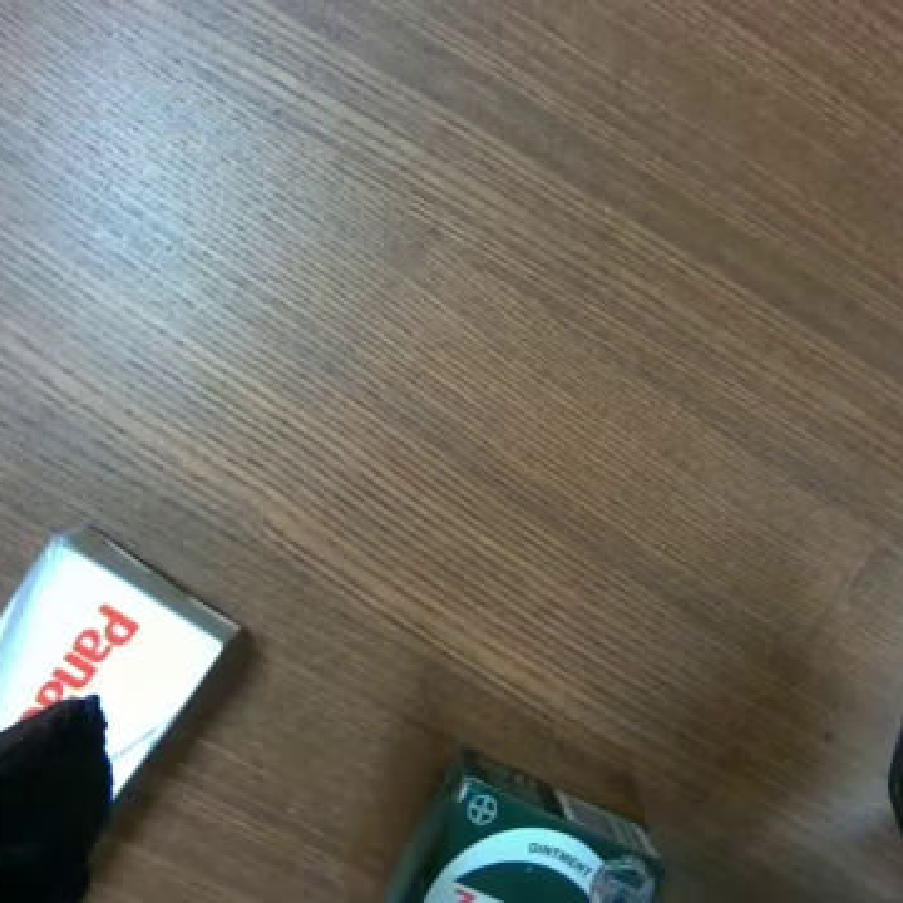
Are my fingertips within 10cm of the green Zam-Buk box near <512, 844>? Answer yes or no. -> no
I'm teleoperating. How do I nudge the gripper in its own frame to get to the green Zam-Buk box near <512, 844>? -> right by 0.2cm, down by 11.2cm, forward by 7.4cm
